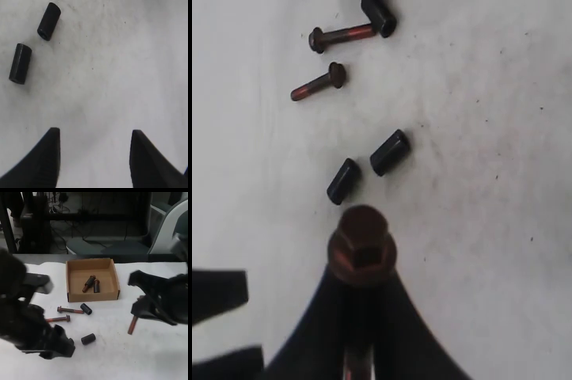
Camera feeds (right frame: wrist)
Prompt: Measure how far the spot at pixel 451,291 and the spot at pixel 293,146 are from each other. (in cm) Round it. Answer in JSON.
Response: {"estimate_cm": 20}

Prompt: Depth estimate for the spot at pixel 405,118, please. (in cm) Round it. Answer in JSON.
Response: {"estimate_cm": 30}

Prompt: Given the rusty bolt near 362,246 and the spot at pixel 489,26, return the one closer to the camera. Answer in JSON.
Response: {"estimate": "rusty bolt near 362,246"}

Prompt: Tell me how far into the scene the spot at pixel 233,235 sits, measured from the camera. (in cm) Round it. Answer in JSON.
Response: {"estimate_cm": 43}

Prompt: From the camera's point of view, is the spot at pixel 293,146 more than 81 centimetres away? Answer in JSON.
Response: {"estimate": false}

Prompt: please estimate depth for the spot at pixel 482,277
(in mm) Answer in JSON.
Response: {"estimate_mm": 275}

